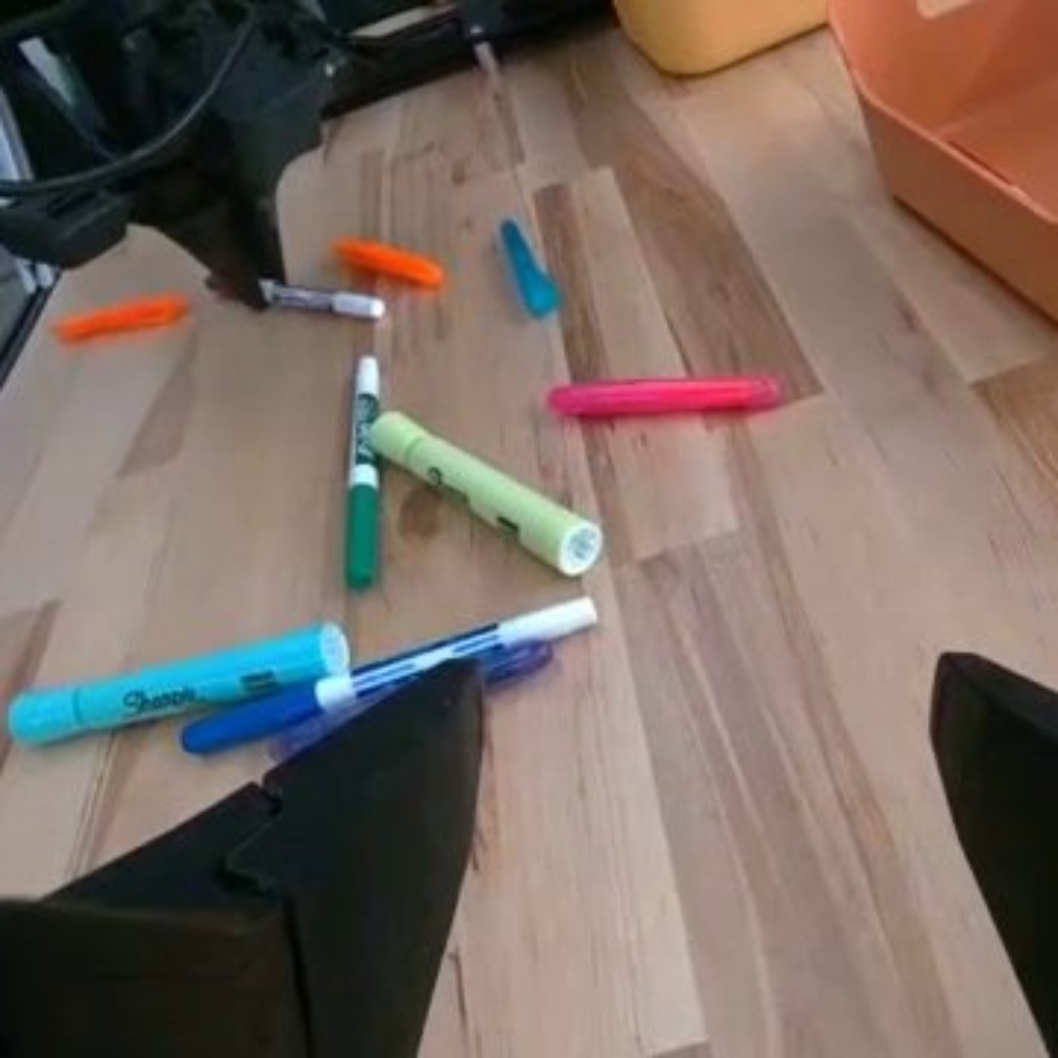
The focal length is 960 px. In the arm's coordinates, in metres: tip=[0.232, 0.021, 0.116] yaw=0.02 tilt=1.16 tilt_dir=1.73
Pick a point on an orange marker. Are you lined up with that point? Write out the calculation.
Orange marker: pixel (380, 260)
Where the gripper would land if lowered vertically: (874, 1044)
Gap right in the image ≈ -0.178 m
Gap up in the image ≈ 0.378 m
Image right, in the arm's axes = (cos(yaw), sin(yaw)) = (cos(0.02), sin(0.02)) = (1.000, 0.020)
Image up, in the arm's axes = (-sin(yaw), cos(yaw)) = (-0.020, 1.000)
Move = gap right · image right + gap up · image up = -0.178 · (1.000, 0.020) + 0.378 · (-0.020, 1.000) = (-0.186, 0.374) m
Goal = tip + move = (0.232, 0.021) + (-0.186, 0.374) = (0.046, 0.395) m
Distance to move = √((-0.186)² + 0.374²) = 0.418 m
Lined up (within 0.02 m)? 0.418 ≥ 0.02, so no
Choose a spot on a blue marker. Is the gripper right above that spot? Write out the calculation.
Blue marker: pixel (254, 721)
Where the gripper would land if lowered vertically: (874, 1044)
Gap right in the image ≈ -0.172 m
Gap up in the image ≈ 0.104 m
Image right, in the arm's axes = (cos(yaw), sin(yaw)) = (cos(0.02), sin(0.02)) = (1.000, 0.020)
Image up, in the arm's axes = (-sin(yaw), cos(yaw)) = (-0.020, 1.000)
Move = gap right · image right + gap up · image up = -0.172 · (1.000, 0.020) + 0.104 · (-0.020, 1.000) = (-0.174, 0.101) m
Goal = tip + move = (0.232, 0.021) + (-0.174, 0.101) = (0.058, 0.122) m
Distance to move = √((-0.174)² + 0.101²) = 0.201 m
Lined up (within 0.02 m)? 0.201 ≥ 0.02, so no
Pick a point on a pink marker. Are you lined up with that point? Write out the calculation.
Pink marker: pixel (642, 395)
Where the gripper would land if lowered vertically: (874, 1044)
Gap right in the image ≈ -0.044 m
Gap up in the image ≈ 0.220 m
Image right, in the arm's axes = (cos(yaw), sin(yaw)) = (cos(0.02), sin(0.02)) = (1.000, 0.020)
Image up, in the arm's axes = (-sin(yaw), cos(yaw)) = (-0.020, 1.000)
Move = gap right · image right + gap up · image up = -0.044 · (1.000, 0.020) + 0.220 · (-0.020, 1.000) = (-0.048, 0.219) m
Goal = tip + move = (0.232, 0.021) + (-0.048, 0.219) = (0.184, 0.240) m
Distance to move = √((-0.048)² + 0.219²) = 0.224 m
Lined up (within 0.02 m)? 0.224 ≥ 0.02, so no
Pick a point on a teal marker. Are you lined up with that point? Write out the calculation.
Teal marker: pixel (365, 398)
Where the gripper would land if lowered vertically: (874, 1044)
Gap right in the image ≈ -0.163 m
Gap up in the image ≈ 0.258 m
Image right, in the arm's axes = (cos(yaw), sin(yaw)) = (cos(0.02), sin(0.02)) = (1.000, 0.020)
Image up, in the arm's axes = (-sin(yaw), cos(yaw)) = (-0.020, 1.000)
Move = gap right · image right + gap up · image up = -0.163 · (1.000, 0.020) + 0.258 · (-0.020, 1.000) = (-0.168, 0.255) m
Goal = tip + move = (0.232, 0.021) + (-0.168, 0.255) = (0.064, 0.276) m
Distance to move = √((-0.168)² + 0.255²) = 0.305 m
Lined up (within 0.02 m)? 0.305 ≥ 0.02, so no
